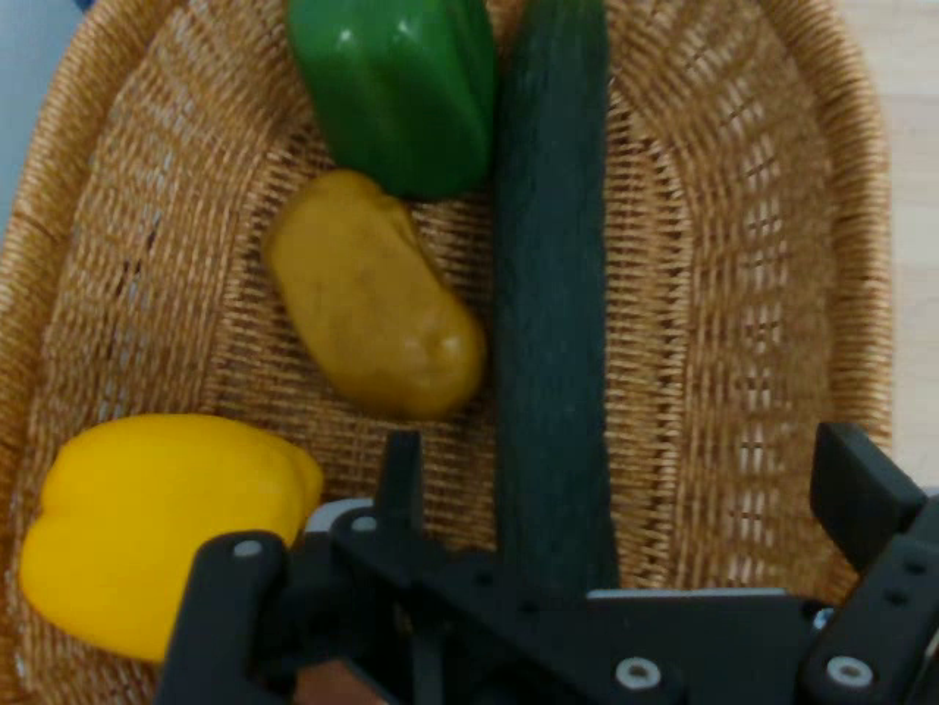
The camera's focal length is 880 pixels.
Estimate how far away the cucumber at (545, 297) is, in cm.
28.3
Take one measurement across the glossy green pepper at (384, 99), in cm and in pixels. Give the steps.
True size ≈ 6.2 cm
Endpoints: (314, 99), (493, 99)
Size in the image = 493 − 314 = 179 px
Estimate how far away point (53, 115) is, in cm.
28.5
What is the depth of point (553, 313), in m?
0.28
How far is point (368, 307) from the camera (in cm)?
28.0
